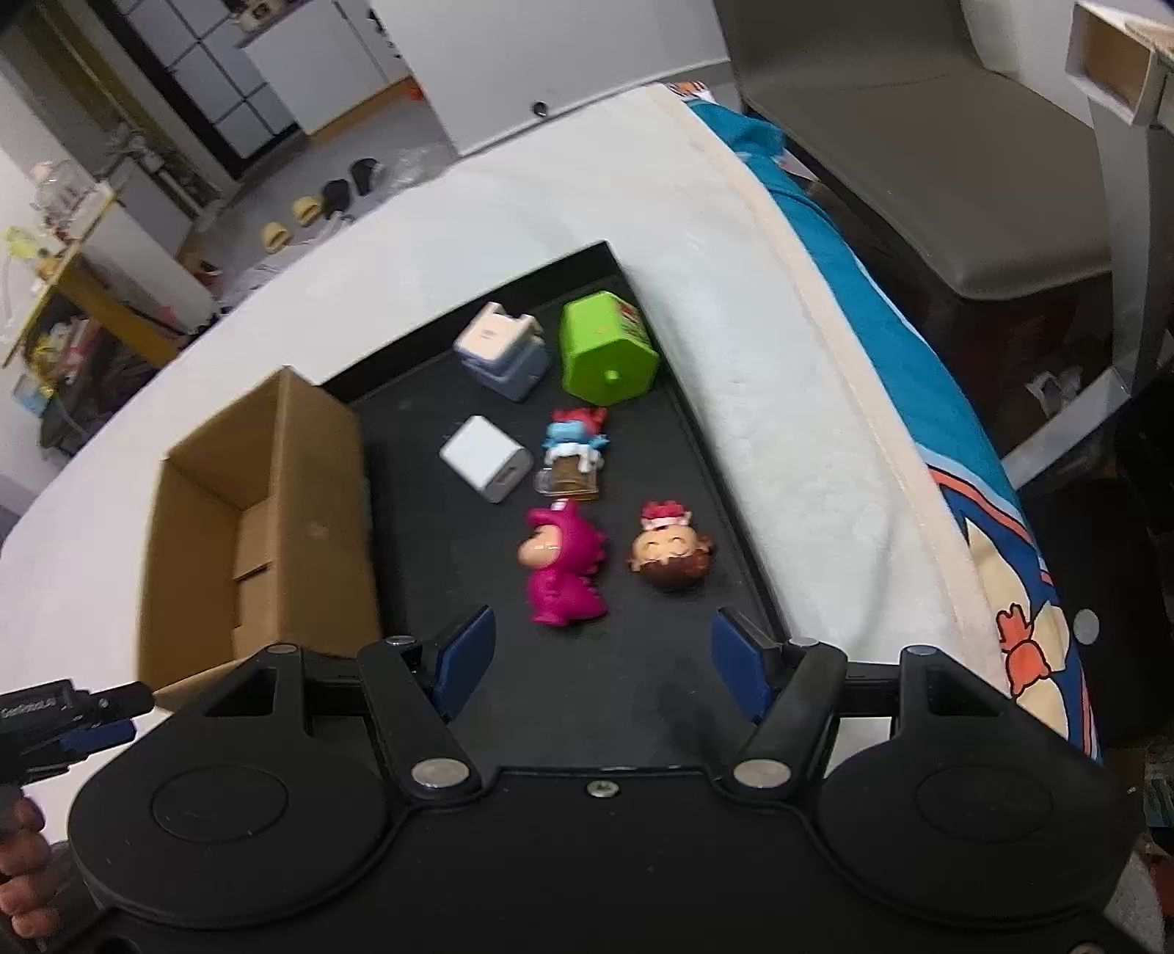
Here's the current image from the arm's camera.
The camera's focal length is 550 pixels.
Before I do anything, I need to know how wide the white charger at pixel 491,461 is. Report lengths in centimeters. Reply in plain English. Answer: Just about 3.7 cm.
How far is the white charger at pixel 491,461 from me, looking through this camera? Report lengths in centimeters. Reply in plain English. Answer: Close to 32.8 cm.
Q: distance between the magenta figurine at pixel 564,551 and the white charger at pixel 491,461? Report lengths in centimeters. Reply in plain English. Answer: About 8.5 cm.
